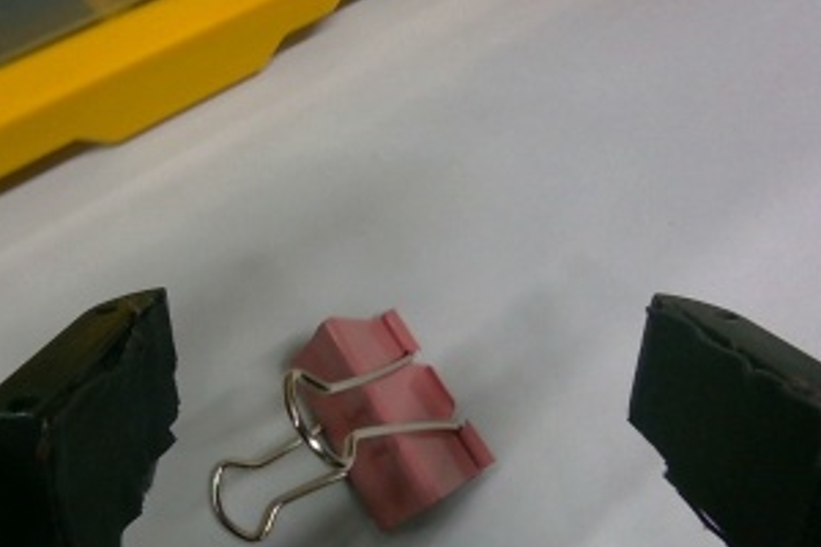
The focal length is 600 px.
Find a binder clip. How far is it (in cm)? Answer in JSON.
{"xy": [384, 433], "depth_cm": 11.5}
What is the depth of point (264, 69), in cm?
17.6
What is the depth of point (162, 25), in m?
0.148
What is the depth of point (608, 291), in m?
0.155
